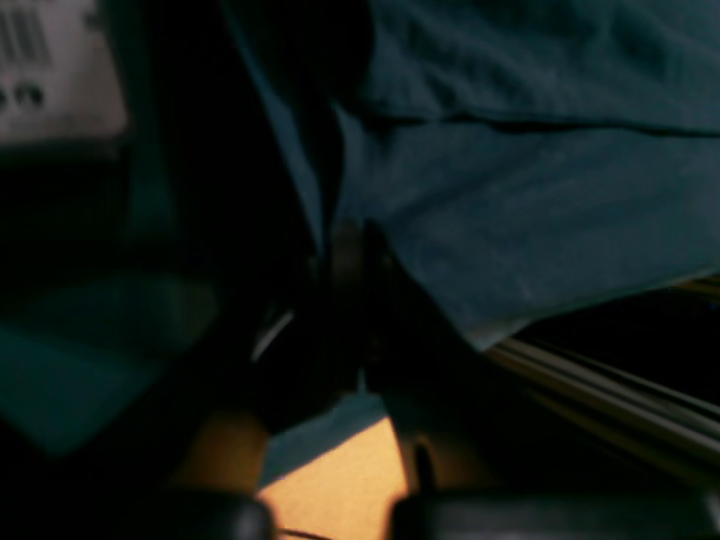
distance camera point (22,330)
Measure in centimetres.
10.0 centimetres.
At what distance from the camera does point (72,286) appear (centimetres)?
10.2 centimetres.
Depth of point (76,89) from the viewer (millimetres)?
85 millimetres.
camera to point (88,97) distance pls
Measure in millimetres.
87 millimetres.
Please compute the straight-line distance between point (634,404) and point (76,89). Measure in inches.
14.5 inches.
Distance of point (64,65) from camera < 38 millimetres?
No.
